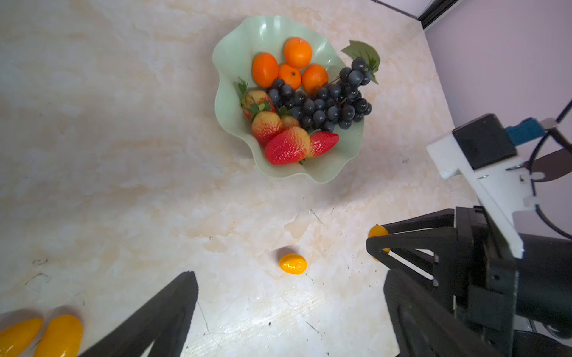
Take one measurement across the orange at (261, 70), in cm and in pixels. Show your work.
Physical span ≈ 3.7 cm
Edges: (252, 70), (278, 70)
Span in pixels = 278 − 252 = 26 px
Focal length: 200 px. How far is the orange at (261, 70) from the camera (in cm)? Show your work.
Distance from the camera = focal length × physical span / span in pixels = 200 × 3.7 / 26 = 28.5 cm
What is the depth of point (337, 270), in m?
0.307
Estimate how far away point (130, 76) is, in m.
0.243
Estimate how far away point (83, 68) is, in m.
0.224
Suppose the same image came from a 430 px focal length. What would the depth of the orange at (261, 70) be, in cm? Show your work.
Distance from the camera = focal length × physical span / span in pixels = 430 × 3.7 / 26 = 61.2 cm
